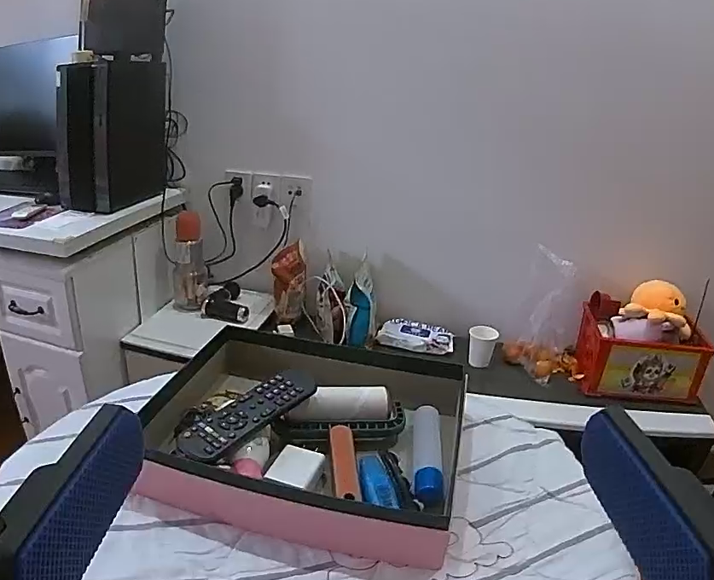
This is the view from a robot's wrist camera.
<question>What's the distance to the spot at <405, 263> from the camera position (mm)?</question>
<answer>approximately 1360 mm</answer>
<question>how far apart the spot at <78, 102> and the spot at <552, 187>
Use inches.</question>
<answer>approximately 45.3 in</answer>
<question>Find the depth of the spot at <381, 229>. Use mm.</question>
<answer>approximately 1346 mm</answer>
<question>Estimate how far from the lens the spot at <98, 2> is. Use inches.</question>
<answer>approximately 39.6 in</answer>
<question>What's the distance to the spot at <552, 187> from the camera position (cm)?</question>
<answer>approximately 120.6 cm</answer>
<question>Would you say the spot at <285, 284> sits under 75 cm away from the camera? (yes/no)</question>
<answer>no</answer>
